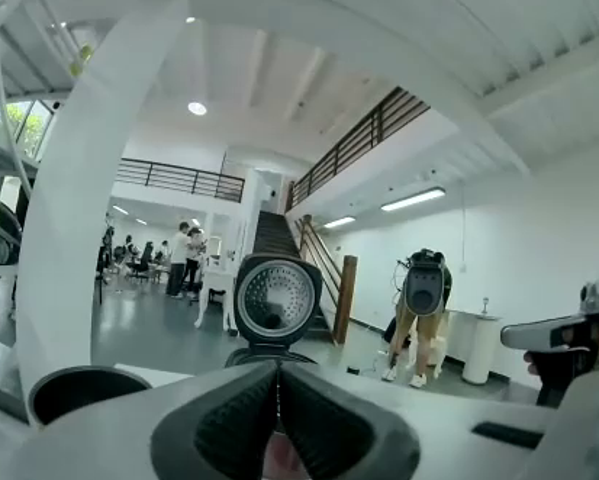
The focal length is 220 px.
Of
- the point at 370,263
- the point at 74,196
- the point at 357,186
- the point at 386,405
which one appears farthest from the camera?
the point at 370,263

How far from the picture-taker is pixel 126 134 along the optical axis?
0.773 m

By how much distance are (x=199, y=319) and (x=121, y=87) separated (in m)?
2.658

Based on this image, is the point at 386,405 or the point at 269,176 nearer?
the point at 386,405

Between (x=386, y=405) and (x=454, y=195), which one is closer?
(x=386, y=405)

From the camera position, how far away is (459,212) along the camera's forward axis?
2.947 metres

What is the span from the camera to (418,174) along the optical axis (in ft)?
10.056

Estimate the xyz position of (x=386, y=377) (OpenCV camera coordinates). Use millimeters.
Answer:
(921, 1383, 1939)

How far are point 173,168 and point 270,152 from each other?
2.939m

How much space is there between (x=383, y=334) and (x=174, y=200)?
600.3 cm

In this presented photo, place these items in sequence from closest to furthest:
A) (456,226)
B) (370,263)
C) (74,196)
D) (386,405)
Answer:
(386,405)
(74,196)
(456,226)
(370,263)

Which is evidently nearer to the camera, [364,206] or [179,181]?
[364,206]

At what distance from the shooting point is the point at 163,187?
5.411m

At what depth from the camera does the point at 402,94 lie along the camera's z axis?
2.754 m

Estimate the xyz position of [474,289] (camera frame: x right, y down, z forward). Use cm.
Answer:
(232.9, 60.1, 247.9)

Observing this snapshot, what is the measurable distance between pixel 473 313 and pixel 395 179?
6.881 feet

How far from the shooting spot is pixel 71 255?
540 millimetres

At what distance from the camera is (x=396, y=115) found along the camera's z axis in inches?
113.15

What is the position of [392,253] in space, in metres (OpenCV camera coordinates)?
(1.734, 0.227, 3.979)

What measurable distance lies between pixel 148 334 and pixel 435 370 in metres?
3.328

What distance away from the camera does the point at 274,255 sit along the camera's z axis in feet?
2.001

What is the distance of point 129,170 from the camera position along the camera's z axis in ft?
16.704

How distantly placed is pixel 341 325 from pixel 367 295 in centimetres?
148.8
